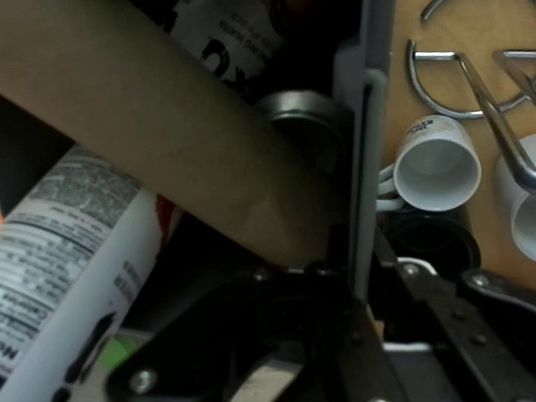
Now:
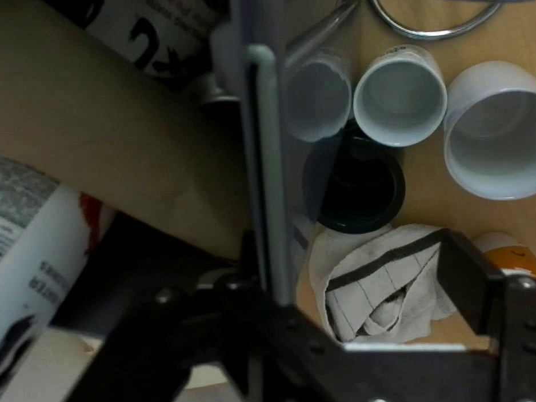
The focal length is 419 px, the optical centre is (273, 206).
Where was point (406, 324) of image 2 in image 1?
hidden
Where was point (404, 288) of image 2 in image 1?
hidden
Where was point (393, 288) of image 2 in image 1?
hidden
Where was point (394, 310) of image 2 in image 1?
hidden
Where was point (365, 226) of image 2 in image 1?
hidden
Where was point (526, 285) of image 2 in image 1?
on the gripper
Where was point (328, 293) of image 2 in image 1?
hidden
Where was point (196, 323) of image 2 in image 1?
on the gripper
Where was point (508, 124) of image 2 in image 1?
out of view
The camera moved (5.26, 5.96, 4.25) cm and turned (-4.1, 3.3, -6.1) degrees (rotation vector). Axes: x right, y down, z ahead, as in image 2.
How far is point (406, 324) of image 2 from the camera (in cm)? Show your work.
Match in image 1: hidden, so can't triangulate
Depth ~ 51.8 cm
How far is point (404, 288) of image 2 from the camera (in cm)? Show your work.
Match in image 1: hidden, so can't triangulate
Depth ~ 50.5 cm
